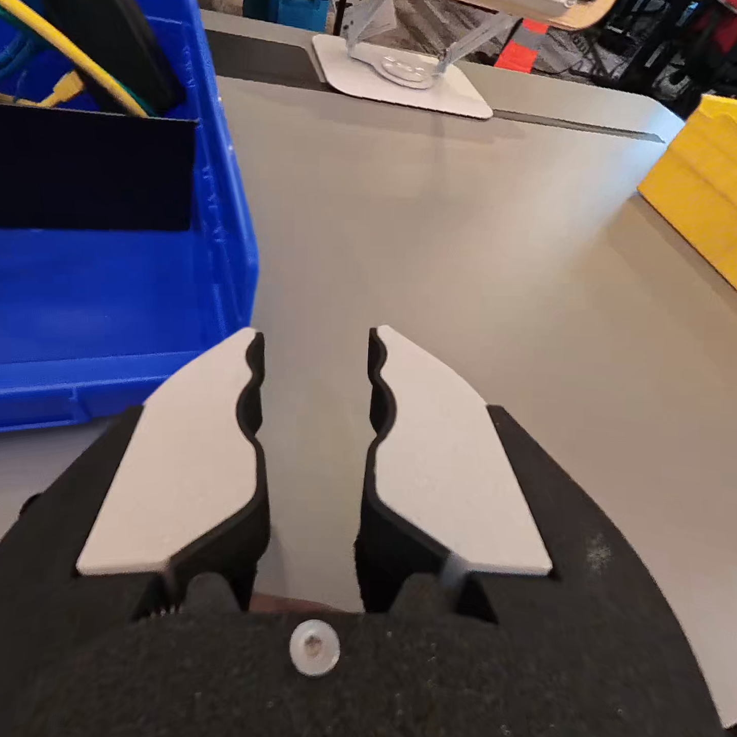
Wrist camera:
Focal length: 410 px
Q: Give me the depth of point (x=728, y=691).
A: 8.8 in
Q: Along the viewing direction, how far away is point (x=335, y=210)?
A: 13.5 in
Q: Please compute the straight-line distance between point (x=282, y=17) and point (x=728, y=691).
A: 97.1 in
Q: Could you tell me how far apart point (x=332, y=115) and point (x=340, y=252) really are?
A: 8.6 in
Q: Checking: how far is point (x=335, y=210) from point (x=4, y=5)?
A: 9.0 in
